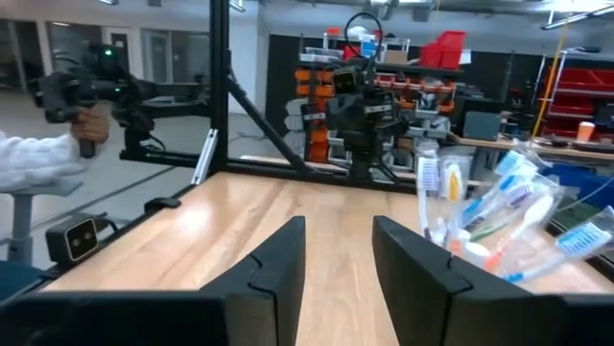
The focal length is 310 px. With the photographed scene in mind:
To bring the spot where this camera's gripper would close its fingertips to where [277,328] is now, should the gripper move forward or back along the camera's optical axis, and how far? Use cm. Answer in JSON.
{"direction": "back", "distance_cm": 5.0}

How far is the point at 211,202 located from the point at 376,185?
1.262ft

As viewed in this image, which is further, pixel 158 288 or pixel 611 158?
pixel 611 158

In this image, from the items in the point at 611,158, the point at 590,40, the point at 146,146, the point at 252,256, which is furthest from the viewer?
the point at 590,40

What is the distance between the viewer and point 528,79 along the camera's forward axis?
436.7 centimetres

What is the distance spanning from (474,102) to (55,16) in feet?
17.458

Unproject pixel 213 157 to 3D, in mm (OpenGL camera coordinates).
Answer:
(-240, 42, -782)

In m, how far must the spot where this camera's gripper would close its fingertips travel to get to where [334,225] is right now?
0.455

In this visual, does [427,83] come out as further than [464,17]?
No

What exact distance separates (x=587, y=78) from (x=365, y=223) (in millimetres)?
4932

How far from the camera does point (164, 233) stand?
48.1cm

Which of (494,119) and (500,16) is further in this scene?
(500,16)

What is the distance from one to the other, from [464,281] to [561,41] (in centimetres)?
578.2

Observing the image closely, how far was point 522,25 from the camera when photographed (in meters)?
4.430

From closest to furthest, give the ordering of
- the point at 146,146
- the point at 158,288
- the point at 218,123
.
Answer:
the point at 158,288
the point at 218,123
the point at 146,146

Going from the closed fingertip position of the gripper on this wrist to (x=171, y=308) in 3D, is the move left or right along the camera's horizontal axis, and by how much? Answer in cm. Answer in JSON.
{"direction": "left", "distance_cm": 2.6}

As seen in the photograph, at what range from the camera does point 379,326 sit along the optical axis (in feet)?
1.097

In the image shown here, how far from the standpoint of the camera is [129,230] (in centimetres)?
48.0

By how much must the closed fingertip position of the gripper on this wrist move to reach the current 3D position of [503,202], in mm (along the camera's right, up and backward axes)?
(209, -14, -237)

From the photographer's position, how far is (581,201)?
2581 millimetres

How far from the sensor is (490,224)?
0.359 meters

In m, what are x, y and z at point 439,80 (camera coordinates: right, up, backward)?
(0.900, 0.638, -2.105)

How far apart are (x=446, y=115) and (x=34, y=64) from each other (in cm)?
524.0

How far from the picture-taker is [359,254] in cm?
47.2

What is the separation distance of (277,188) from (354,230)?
0.771ft

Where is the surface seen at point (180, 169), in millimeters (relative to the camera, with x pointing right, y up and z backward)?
(-342, 11, -829)

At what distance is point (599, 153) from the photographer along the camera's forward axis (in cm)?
201.2
